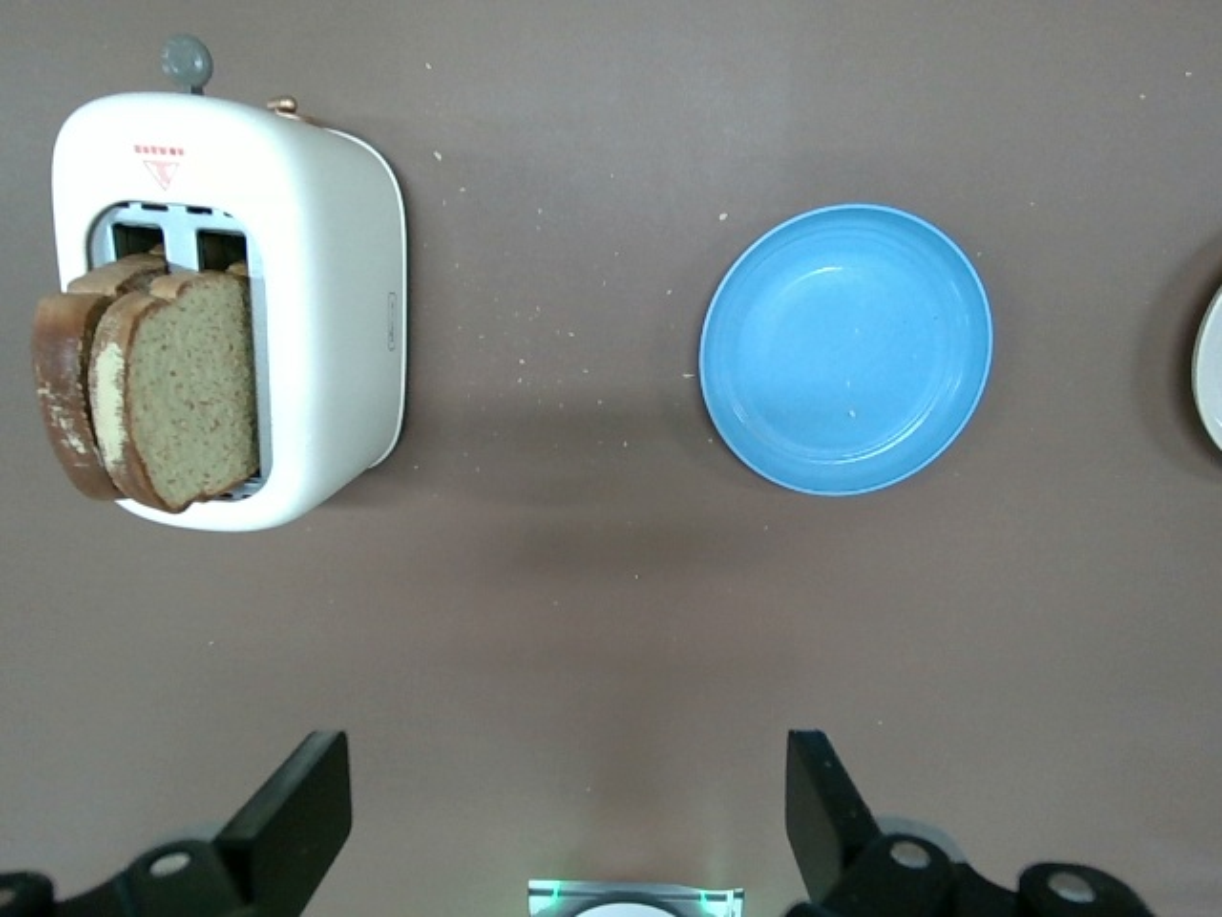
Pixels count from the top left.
Compared with the spot now at the image centre, does the white toaster slip out of the picture earlier or later when the camera turns left?
later
If the image were rotated by two quarter turns, would the white toaster sit on the left or right?
right
